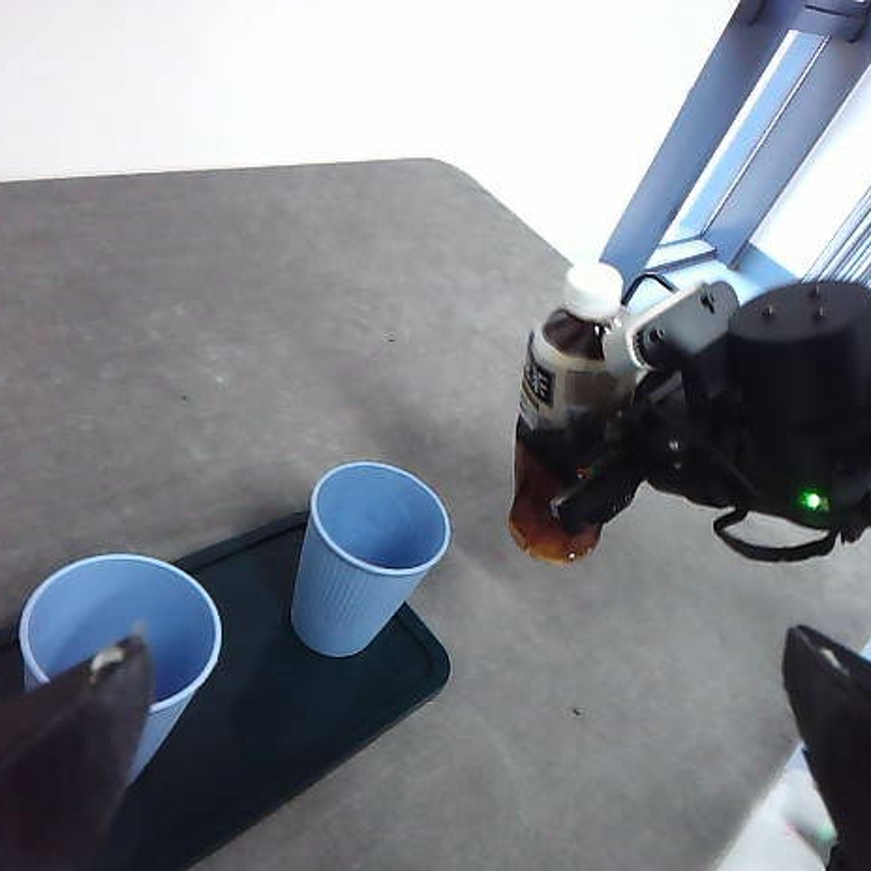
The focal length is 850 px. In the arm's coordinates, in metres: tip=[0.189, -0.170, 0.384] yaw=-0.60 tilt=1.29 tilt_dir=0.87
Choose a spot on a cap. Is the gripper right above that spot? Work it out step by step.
Cap: at (592, 282)
Spot straight below the gripper: below the image
Offset right in the image ≈ 0.105 m
Offset up in the image ≈ 0.364 m
Image right, in the arm's axes = (cos(yaw), sin(yaw)) = (cos(-0.60), sin(-0.60)) = (0.825, -0.565)
Image up, in the arm's axes = (-sin(yaw), cos(yaw)) = (0.565, 0.825)
Move = offset right · image right + offset up · image up = 0.105 · (0.825, -0.565) + 0.364 · (0.565, 0.825) = (0.292, 0.241) m
New position = tip + move = (0.189, -0.170) + (0.292, 0.241) = (0.481, 0.071) m
Distance to move = √(0.292² + 0.241²) = 0.379 m
Lined up (within 0.02 m)? 0.379 ≥ 0.02, so no
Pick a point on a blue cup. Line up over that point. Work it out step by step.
Blue cup: at (378, 530)
Spot straight below the gripper: below the image
Offset right in the image ≈ 0.036 m
Offset up in the image ≈ 0.329 m
Image right, in the arm's axes = (cos(yaw), sin(yaw)) = (cos(-0.60), sin(-0.60)) = (0.825, -0.565)
Image up, in the arm's axes = (-sin(yaw), cos(yaw)) = (0.565, 0.825)
Move = offset right · image right + offset up · image up = 0.036 · (0.825, -0.565) + 0.329 · (0.565, 0.825) = (0.216, 0.251) m
New position = tip + move = (0.189, -0.170) + (0.216, 0.251) = (0.405, 0.081) m
Distance to move = √(0.216² + 0.251²) = 0.331 m
Already lined up (within 0.02 m)? 0.331 ≥ 0.02, so no
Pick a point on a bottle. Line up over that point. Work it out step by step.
Bottle: at (571, 395)
Spot straight below the gripper: below the image
Offset right in the image ≈ 0.117 m
Offset up in the image ≈ 0.343 m
Image right, in the arm's axes = (cos(yaw), sin(yaw)) = (cos(-0.60), sin(-0.60)) = (0.825, -0.565)
Image up, in the arm's axes = (-sin(yaw), cos(yaw)) = (0.565, 0.825)
Move = offset right · image right + offset up · image up = 0.117 · (0.825, -0.565) + 0.343 · (0.565, 0.825) = (0.290, 0.217) m
New position = tip + move = (0.189, -0.170) + (0.290, 0.217) = (0.479, 0.047) m
Distance to move = √(0.290² + 0.217²) = 0.362 m
Already lined up (within 0.02 m)? 0.362 ≥ 0.02, so no
